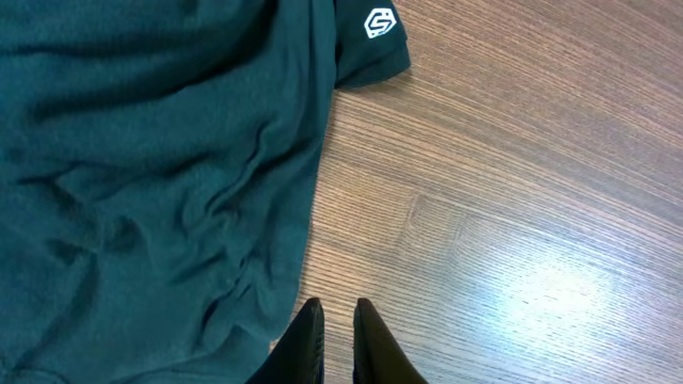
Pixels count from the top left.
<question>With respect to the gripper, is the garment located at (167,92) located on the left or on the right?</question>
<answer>Pretty sure it's left.</answer>
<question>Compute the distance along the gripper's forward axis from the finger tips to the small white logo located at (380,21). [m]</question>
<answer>0.151 meters more.</answer>
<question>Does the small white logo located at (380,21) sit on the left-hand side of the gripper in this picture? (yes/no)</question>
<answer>no</answer>
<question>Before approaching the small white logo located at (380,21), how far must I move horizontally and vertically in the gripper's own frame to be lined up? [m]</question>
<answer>Shift 0.023 meters right and 0.073 meters up.</answer>
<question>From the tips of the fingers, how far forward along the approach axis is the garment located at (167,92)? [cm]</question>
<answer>About 7.7 centimeters, forward only.</answer>
